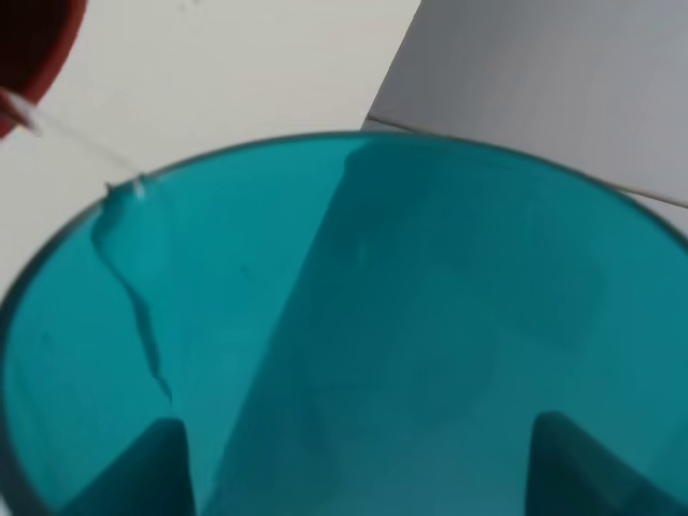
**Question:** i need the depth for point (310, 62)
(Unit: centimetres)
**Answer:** Around 35.2 cm.

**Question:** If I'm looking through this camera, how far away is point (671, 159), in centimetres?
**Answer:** It's 51.5 cm away.

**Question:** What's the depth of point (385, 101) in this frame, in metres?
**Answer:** Estimated at 0.636 m.

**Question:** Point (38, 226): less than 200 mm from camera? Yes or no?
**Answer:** No

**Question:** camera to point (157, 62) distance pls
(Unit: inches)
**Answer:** I'd say 10.3 in.

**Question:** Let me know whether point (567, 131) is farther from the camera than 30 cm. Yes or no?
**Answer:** Yes

